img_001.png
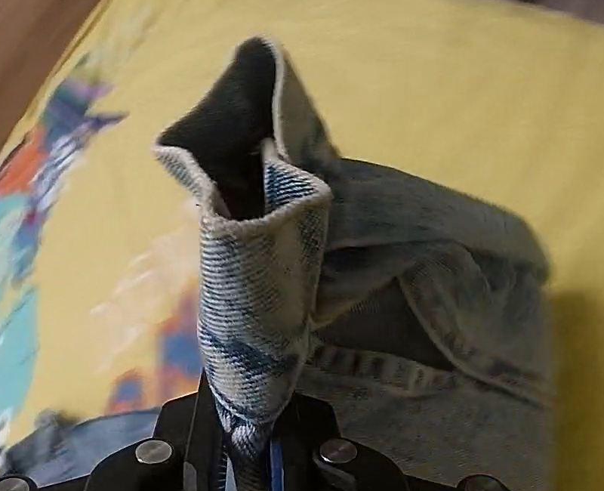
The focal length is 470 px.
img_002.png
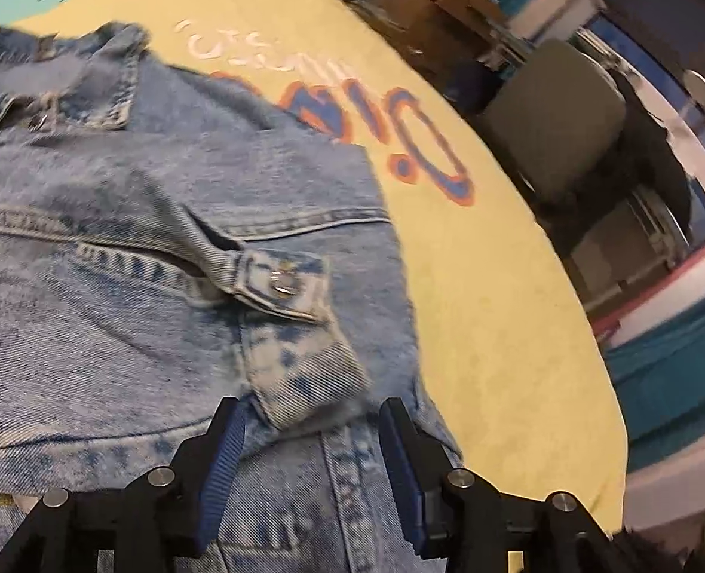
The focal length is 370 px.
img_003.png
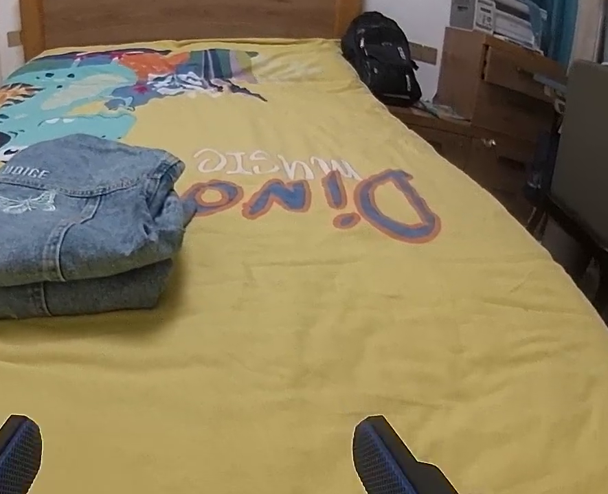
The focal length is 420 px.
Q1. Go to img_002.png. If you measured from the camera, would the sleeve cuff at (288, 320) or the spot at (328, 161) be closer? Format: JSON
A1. {"result": "sleeve cuff at (288, 320)"}

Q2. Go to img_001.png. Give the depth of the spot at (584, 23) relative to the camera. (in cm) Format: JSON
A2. {"result_cm": 29.3}

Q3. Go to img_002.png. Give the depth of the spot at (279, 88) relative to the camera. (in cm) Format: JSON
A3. {"result_cm": 36.3}

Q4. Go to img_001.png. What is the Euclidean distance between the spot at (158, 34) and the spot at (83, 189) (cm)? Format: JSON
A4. {"result_cm": 48.4}

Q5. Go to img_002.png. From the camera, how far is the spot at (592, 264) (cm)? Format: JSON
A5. {"result_cm": 133.9}

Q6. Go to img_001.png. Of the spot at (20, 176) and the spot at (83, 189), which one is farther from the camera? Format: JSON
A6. {"result": "spot at (20, 176)"}

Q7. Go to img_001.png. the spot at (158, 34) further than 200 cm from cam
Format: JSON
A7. {"result": false}

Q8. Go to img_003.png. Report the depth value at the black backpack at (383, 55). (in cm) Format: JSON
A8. {"result_cm": 168.9}

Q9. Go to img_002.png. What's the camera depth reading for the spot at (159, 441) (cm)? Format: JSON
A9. {"result_cm": 11.5}

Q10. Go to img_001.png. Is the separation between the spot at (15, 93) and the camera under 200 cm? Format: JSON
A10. {"result": true}

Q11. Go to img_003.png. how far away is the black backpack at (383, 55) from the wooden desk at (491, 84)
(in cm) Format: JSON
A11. {"result_cm": 48.8}

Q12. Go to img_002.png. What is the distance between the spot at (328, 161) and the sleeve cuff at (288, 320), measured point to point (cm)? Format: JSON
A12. {"result_cm": 16.4}

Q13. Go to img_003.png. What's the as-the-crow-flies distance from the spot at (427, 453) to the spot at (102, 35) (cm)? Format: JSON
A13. {"result_cm": 206.9}

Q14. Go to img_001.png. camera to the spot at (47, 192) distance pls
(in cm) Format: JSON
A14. {"result_cm": 104.9}

